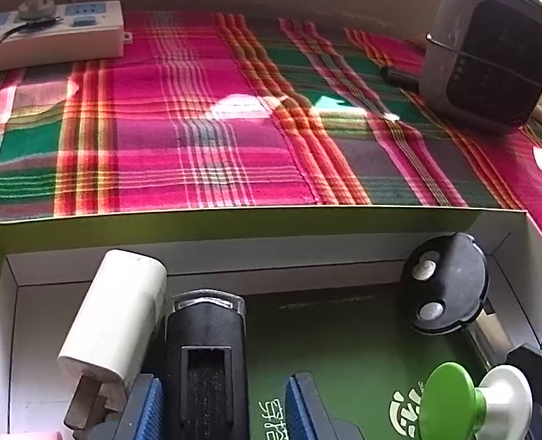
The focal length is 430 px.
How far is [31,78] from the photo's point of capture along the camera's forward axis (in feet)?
0.833

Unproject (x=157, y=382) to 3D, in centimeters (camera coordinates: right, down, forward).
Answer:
(-3.0, 4.3, 10.6)

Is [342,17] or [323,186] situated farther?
[342,17]

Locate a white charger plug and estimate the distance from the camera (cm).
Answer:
[117, 317], 11.0 cm

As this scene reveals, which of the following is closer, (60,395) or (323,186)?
(60,395)

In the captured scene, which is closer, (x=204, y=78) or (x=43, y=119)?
(x=43, y=119)

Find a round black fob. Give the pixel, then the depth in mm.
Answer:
(442, 282), 167 mm

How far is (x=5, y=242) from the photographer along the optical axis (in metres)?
0.127

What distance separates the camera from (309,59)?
1.175 ft

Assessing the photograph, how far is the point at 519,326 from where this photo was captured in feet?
0.625

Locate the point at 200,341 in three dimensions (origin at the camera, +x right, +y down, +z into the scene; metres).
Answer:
(-0.021, 0.036, 0.124)

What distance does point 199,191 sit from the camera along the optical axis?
205mm

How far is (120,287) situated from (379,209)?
0.104m

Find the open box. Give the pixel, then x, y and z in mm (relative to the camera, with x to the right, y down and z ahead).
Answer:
(257, 220), at (-5, 0, 154)

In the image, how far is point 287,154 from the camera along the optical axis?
9.59 inches

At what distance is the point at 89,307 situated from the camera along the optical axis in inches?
4.35

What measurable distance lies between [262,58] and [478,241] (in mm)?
225

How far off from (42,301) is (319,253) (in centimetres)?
10.9

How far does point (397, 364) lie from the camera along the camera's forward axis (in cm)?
15.9

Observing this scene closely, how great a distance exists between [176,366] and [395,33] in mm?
500
